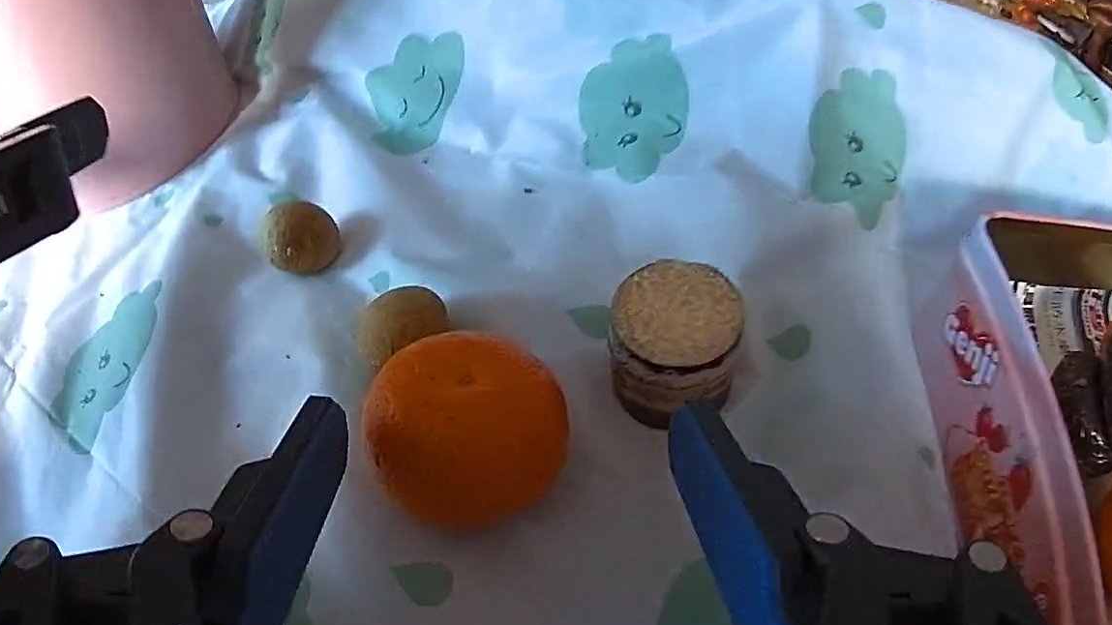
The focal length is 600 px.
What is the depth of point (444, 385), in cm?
12.2
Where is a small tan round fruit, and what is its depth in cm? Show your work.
Location: (399, 324)
Endpoints: (358, 344), (439, 298)
Apparent size = √((439 − 358)² + (344 − 298)²) = 93 px
True size ≈ 2.5 cm
Distance from the camera = focal length × true size ÷ apparent size = 600 × 2.5 ÷ 93 = 16.1 cm
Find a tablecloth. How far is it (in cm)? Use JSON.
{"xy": [547, 51], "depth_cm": 23.7}
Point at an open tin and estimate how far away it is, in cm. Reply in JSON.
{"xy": [982, 361], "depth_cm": 11.3}
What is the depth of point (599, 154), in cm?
22.5
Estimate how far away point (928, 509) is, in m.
0.11
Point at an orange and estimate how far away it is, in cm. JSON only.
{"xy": [466, 426], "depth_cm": 11.6}
